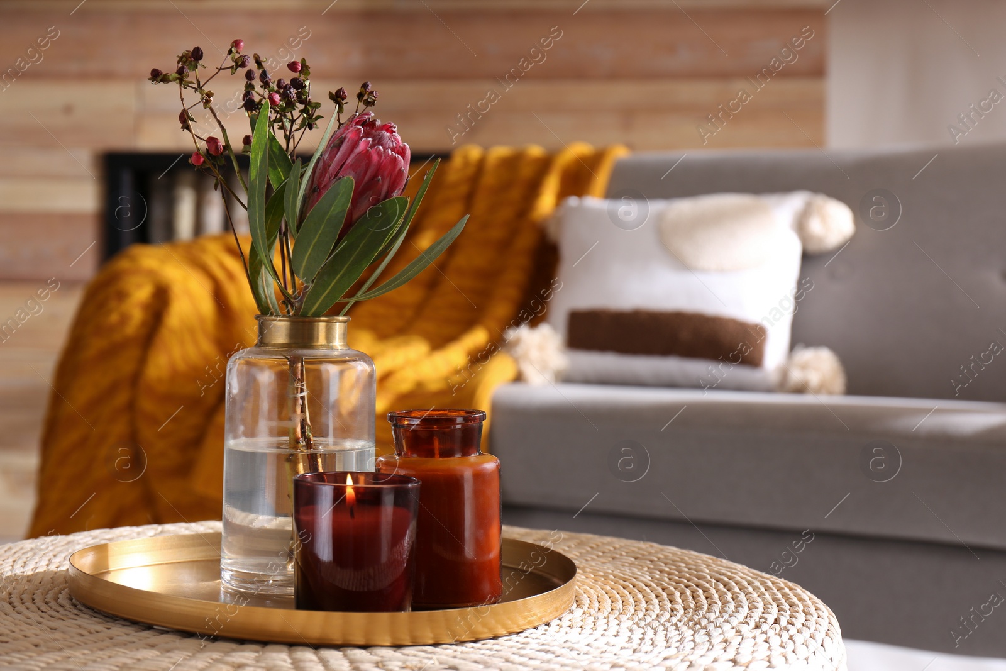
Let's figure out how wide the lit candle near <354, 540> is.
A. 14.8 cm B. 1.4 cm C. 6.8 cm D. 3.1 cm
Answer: C
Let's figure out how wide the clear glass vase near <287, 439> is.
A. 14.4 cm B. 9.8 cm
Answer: B
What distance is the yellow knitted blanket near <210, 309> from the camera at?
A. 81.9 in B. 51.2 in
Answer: A
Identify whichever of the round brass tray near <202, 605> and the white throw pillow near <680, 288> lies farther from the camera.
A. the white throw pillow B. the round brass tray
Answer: A
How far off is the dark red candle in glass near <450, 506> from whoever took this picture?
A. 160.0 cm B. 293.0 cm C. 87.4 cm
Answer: C
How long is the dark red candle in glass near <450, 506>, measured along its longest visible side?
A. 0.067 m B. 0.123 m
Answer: B
